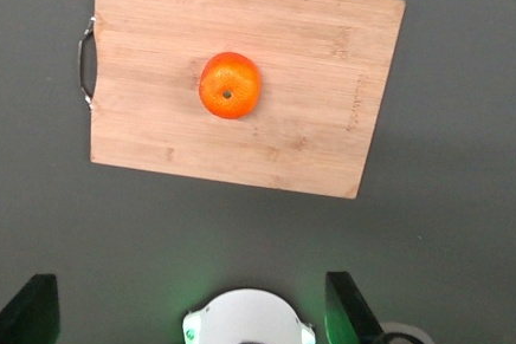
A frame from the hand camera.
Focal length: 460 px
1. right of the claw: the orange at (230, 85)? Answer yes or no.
Yes
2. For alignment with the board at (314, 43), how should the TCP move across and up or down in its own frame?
Move the gripper 109 mm to the right and 126 mm up.
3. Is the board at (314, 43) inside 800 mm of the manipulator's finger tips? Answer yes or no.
Yes
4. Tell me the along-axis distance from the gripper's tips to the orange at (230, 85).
Around 308 mm to go.
